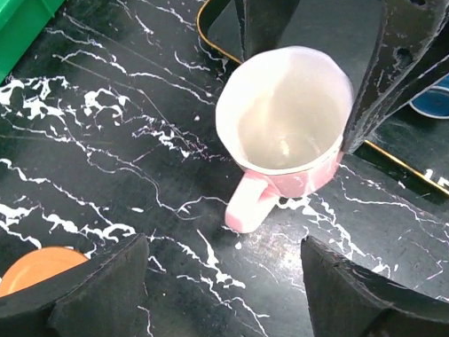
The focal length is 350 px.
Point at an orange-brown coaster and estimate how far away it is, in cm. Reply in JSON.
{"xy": [46, 262], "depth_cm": 29.0}
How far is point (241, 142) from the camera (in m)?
0.224
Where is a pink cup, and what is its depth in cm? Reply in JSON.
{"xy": [285, 103], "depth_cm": 24.0}
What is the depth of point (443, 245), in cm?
31.3
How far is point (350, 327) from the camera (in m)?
0.090
